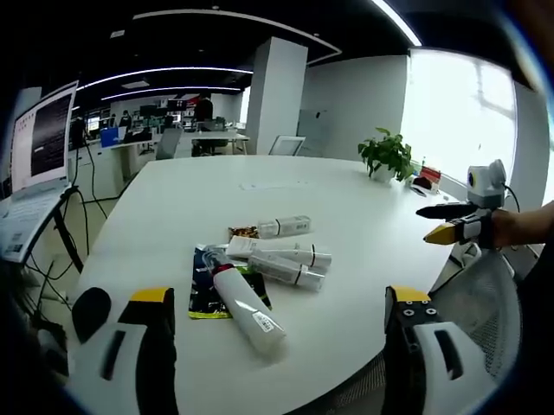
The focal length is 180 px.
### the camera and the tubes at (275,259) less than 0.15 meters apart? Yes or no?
no

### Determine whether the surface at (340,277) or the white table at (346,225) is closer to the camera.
the surface at (340,277)

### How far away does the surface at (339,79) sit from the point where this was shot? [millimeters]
2783 millimeters

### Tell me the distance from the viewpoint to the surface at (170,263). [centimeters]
27.4 centimeters

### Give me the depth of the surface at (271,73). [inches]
95.0 inches

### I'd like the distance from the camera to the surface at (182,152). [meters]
2.004 meters

